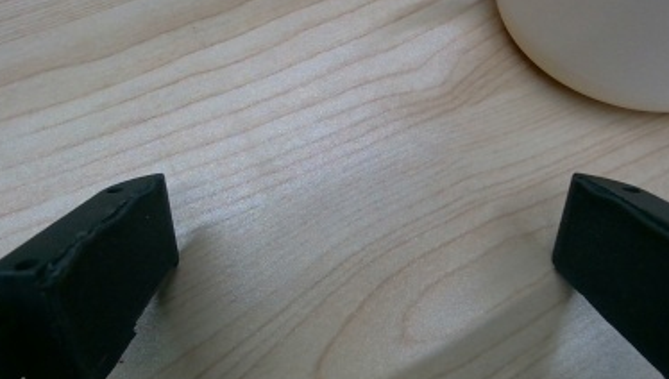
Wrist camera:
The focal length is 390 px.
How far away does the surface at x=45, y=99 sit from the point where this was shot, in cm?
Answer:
11.3
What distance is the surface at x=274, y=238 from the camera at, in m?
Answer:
0.098
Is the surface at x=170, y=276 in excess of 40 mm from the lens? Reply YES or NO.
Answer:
YES
